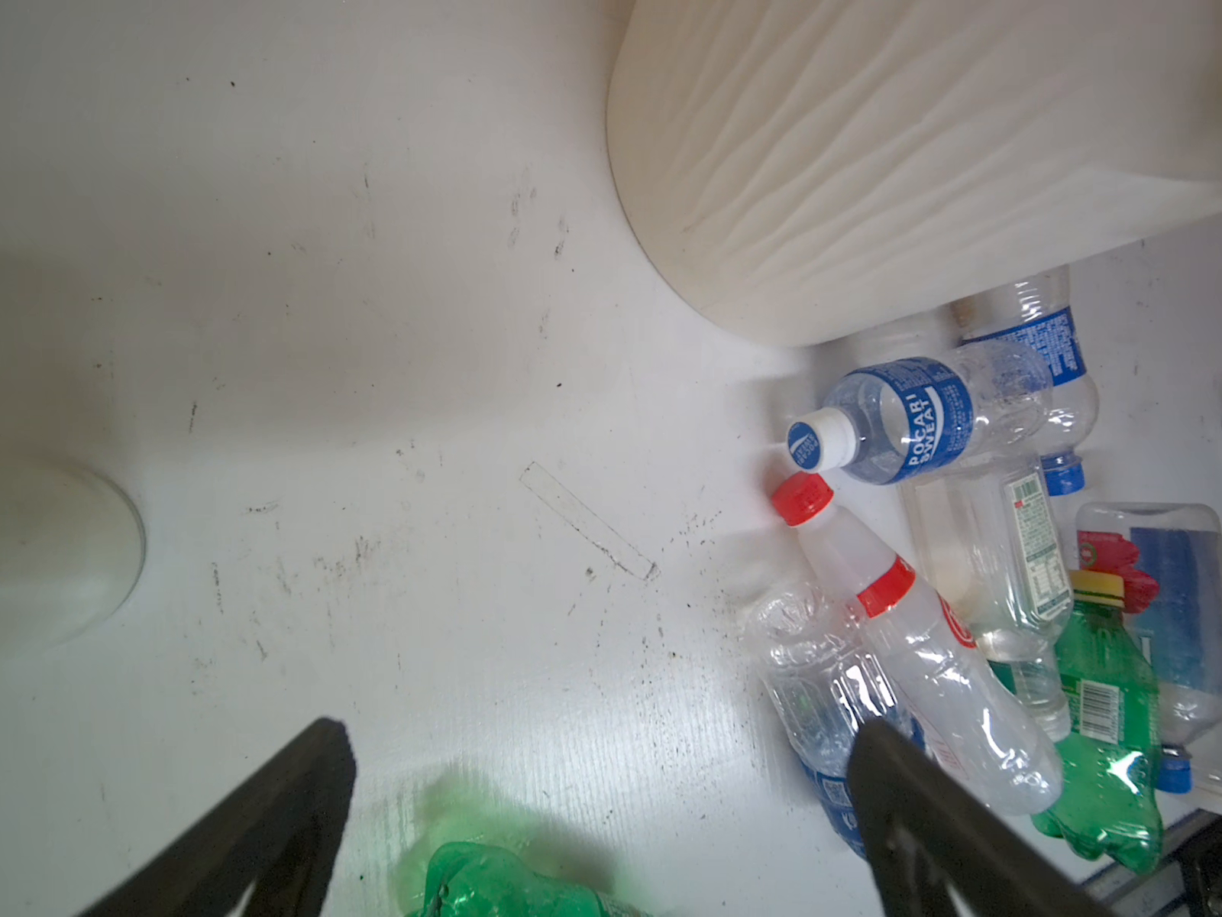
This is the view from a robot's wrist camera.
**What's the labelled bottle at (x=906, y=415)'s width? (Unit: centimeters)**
5.7

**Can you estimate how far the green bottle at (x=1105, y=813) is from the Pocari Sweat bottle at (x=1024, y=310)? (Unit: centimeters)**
28.6

